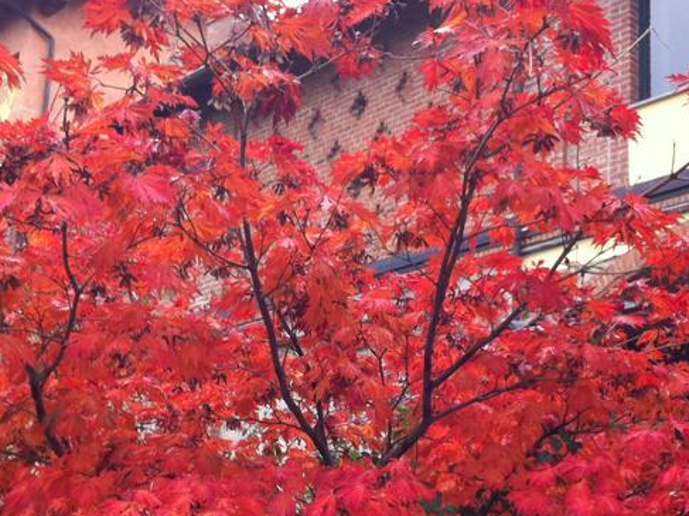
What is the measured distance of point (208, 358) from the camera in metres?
4.84

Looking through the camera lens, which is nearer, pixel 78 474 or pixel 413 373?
pixel 78 474

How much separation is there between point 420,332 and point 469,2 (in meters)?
1.77

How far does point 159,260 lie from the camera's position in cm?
486

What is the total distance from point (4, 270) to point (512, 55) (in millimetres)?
2054

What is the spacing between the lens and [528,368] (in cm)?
523

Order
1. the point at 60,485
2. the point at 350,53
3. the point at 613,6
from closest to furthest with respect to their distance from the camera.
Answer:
the point at 60,485 < the point at 350,53 < the point at 613,6

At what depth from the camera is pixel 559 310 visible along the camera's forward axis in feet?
16.1

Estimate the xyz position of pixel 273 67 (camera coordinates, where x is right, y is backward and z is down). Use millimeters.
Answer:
(-305, -5356, -828)

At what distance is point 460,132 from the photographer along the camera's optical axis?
15.0ft

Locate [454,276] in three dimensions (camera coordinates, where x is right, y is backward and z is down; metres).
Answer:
(0.52, -5.70, 0.09)

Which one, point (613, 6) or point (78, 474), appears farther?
point (613, 6)

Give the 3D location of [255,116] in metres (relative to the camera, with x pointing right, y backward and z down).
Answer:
(-0.45, -6.18, -0.71)

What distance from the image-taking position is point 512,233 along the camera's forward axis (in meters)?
5.89

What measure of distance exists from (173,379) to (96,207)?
1.37m

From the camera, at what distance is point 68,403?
16.0 feet

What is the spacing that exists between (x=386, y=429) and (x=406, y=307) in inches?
23.0

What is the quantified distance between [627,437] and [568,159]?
23.7 ft

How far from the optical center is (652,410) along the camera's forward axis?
16.5ft

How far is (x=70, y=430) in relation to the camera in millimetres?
4911

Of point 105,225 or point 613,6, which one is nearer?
point 105,225

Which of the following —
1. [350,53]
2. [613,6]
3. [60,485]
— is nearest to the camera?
[60,485]

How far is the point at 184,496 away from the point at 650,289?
7.56 feet
